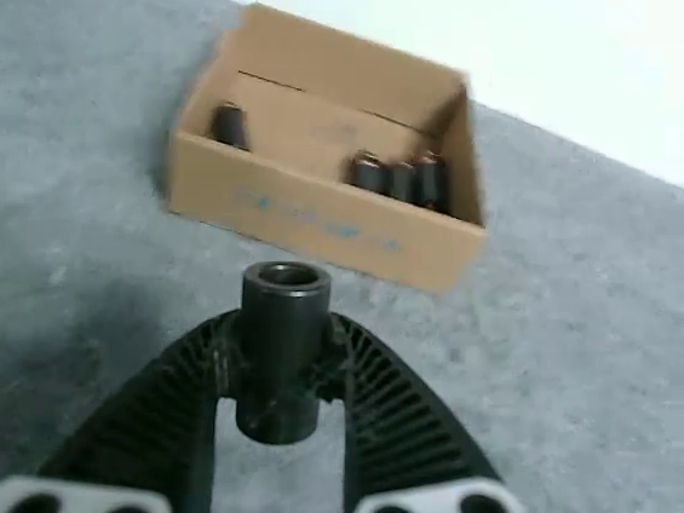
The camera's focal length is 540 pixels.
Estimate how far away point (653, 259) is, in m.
0.366
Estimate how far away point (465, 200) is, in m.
0.296
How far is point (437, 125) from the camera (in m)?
0.384
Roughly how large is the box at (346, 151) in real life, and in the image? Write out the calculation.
True size ≈ 15.6 cm
Opposite edges: (189, 98), (478, 196)
Size in the image = √((478 − 189)² + (196 − 98)²) = 305 px
